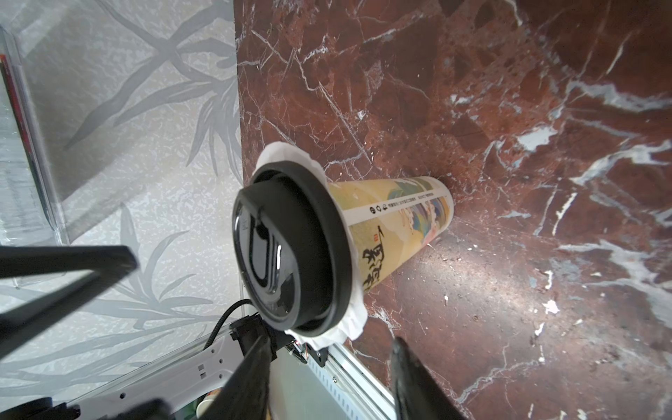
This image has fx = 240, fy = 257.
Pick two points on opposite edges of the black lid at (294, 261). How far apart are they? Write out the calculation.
Actual size ≈ 8.5 cm
Edge pixels: (276, 162), (308, 336)
Apparent size = sqrt((308 - 276)^2 + (336 - 162)^2) = 177 px
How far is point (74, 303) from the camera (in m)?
0.109
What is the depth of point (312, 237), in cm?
9.9
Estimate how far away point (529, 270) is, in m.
0.194
